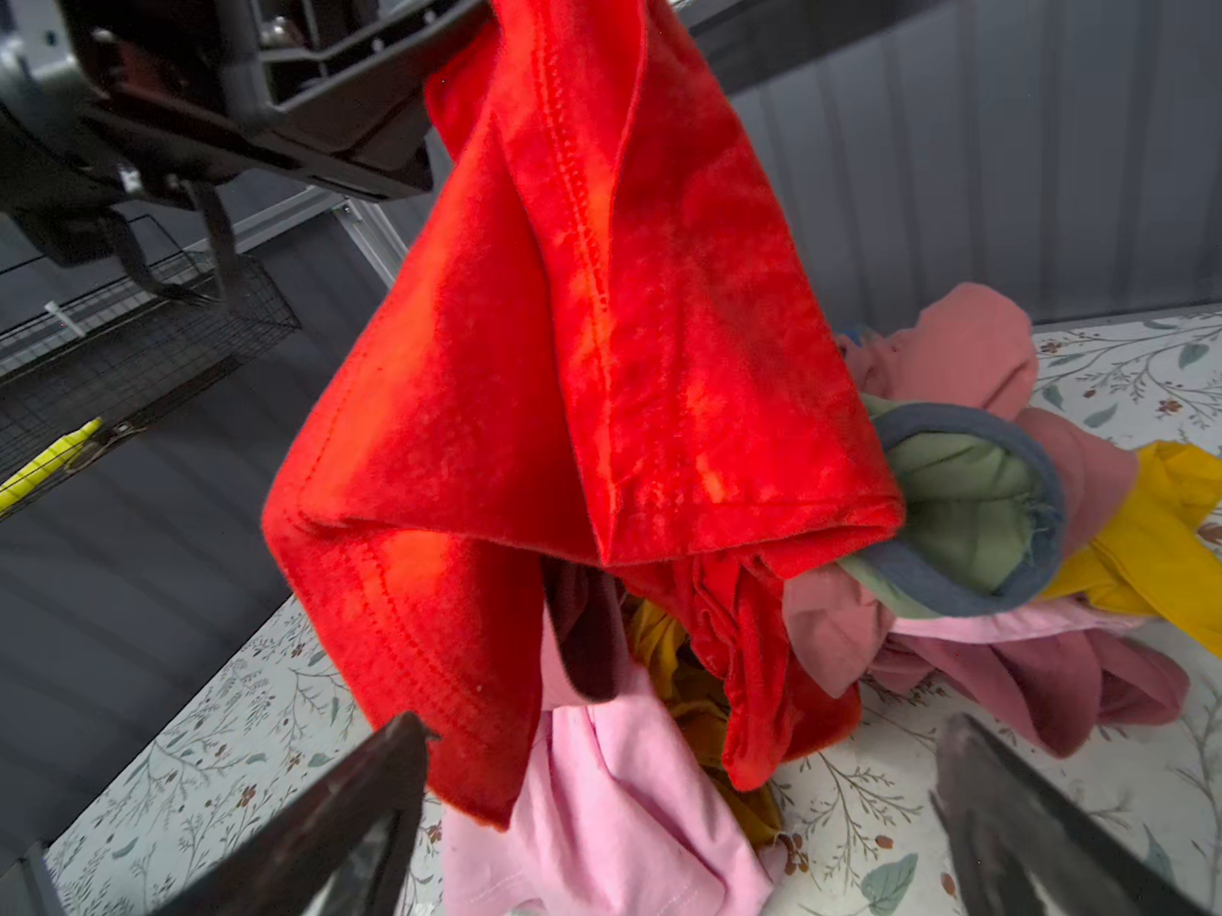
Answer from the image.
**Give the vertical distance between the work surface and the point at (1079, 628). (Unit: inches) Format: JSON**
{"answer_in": 4.0}

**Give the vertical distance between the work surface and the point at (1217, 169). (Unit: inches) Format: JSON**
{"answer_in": 3.7}

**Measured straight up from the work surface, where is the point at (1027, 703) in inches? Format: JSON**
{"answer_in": 3.2}

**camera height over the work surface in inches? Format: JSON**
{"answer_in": 13.0}

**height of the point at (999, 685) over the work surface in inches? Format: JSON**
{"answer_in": 3.8}

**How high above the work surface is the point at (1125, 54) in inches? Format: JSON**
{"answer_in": 7.5}

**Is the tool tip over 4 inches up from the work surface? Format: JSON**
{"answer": true}

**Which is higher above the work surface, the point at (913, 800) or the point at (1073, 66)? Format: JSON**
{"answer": "point at (1073, 66)"}

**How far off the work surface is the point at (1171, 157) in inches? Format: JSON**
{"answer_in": 4.4}

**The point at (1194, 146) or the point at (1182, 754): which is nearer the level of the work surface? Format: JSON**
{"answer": "point at (1182, 754)"}

